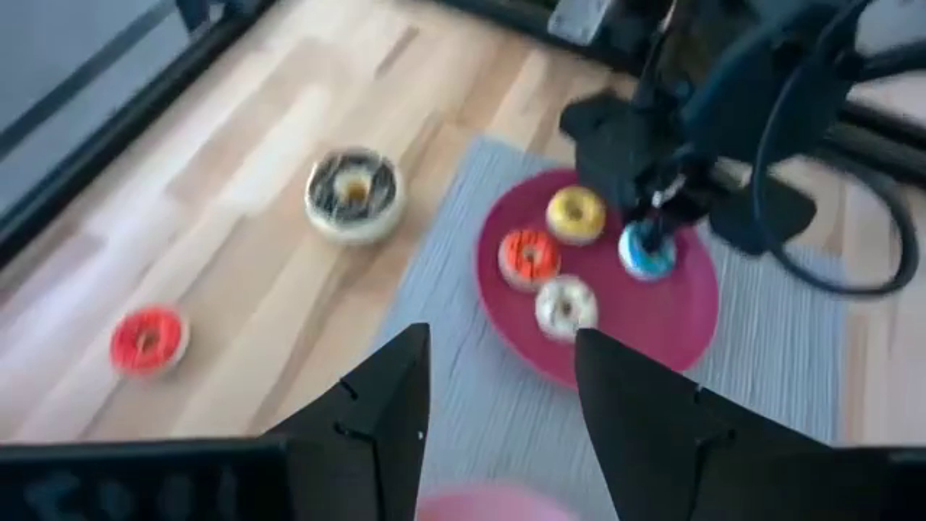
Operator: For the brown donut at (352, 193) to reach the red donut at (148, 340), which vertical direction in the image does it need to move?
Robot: down
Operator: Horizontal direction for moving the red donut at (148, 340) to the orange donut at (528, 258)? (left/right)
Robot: right
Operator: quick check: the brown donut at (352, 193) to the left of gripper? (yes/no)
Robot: yes
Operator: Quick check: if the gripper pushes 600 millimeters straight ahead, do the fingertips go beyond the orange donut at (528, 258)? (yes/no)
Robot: yes
